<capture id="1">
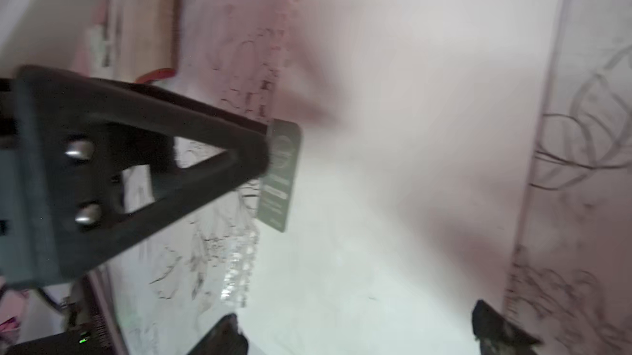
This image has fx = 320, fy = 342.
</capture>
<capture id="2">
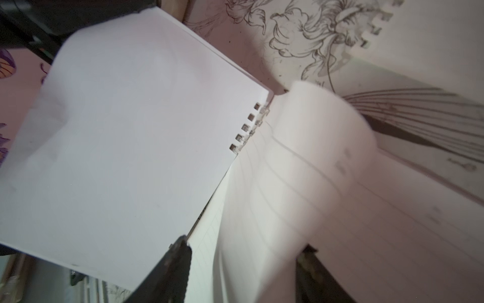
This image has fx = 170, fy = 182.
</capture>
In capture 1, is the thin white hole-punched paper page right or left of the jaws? Right
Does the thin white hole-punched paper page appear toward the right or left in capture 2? Left
